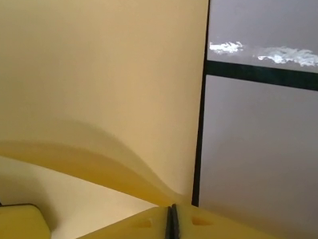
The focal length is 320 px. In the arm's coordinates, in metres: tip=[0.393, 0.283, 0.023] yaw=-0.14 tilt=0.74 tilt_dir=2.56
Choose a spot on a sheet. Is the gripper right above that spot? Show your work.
Sheet: pixel (94, 30)
Spot straight below the gripper: (191, 209)
Error right in the image ≈ -0.035 m
Error up in the image ≈ 0.058 m
Image right, in the arm's axes = (cos(yaw), sin(yaw)) = (cos(-0.14), sin(-0.14)) = (0.990, -0.140)
Image up, in the arm's axes = (-sin(yaw), cos(yaw)) = (0.140, 0.990)
Move = error right × image right + error up × image up = -0.035 × (0.990, -0.140) + 0.058 × (0.140, 0.990) = (-0.027, 0.062) m
Target = tip + move = (0.393, 0.283) + (-0.027, 0.062) = (0.366, 0.345) m
Length of the move = √((-0.027)² + 0.062²) = 0.068 m
Lined up (within 0.02 m)? 0.068 ≥ 0.02, so no
